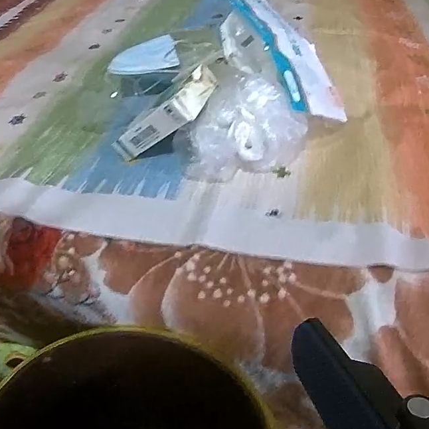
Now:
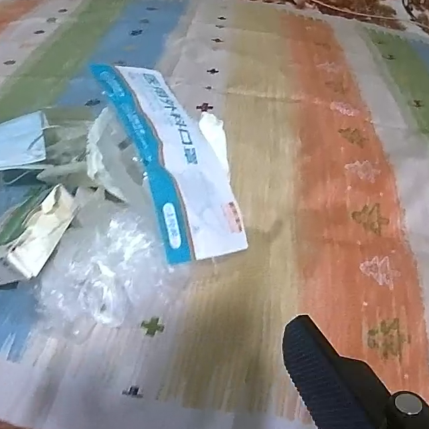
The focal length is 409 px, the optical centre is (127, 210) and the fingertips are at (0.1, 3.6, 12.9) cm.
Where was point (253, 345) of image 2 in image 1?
[362, 182]
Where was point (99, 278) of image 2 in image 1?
[243, 120]
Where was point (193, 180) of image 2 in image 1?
[301, 65]
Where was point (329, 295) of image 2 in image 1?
[414, 157]
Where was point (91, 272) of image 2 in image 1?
[236, 116]
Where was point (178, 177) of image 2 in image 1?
[290, 59]
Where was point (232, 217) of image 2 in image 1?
[332, 96]
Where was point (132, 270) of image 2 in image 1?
[267, 114]
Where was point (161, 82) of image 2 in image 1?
[266, 3]
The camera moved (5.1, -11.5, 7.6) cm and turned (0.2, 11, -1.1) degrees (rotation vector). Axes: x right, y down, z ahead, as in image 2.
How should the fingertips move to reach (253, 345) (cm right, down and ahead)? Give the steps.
In image 1: (362, 182)
Lens distortion: too large to triangulate
Estimated depth ≈ 26.9 cm
Right of the camera ≈ 8.9 cm
Down from the camera ≈ 9.6 cm
From the fingertips = (right, down, depth) - fingertips = (8.9, 9.6, 26.9) - (0.1, 3.6, 12.9) = (8.8, 6.0, 14.0) cm
Between the fingers? no
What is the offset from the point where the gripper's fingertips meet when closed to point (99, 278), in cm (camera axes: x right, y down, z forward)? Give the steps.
In image 1: (243, 120)
Lens distortion: small
With the camera's turn undone = (243, 120) rotated by (-0.2, -11, 1.1) degrees = (163, 126)
Disparity in y = 126 - 278 = -152 px
Pixels from centre = 126 - 210 = -84 px
Depth = (focal length * move down - pixels from centre * move ahead) / disparity = (409 * (-11.5) - (-84) * 7.6) / (-152) = (-4703.5 - (-638.4)) / (-152) = -4065.1 / (-152) = 26.7 cm
Right of the camera = (x - centre x) * depth / focal length = (99 - 127) * 26.7 / 409 = -1.8 cm
Down from the camera = (y - centre y) * depth / focal length = (278 - 210) * 26.7 / 409 = 4.4 cm
From the fingertips = (right, down, depth) - fingertips = (-1.8, 4.4, 26.7) - (0.1, 3.6, 12.9) = (-1.9, 0.8, 13.8) cm
Between the fingers? no
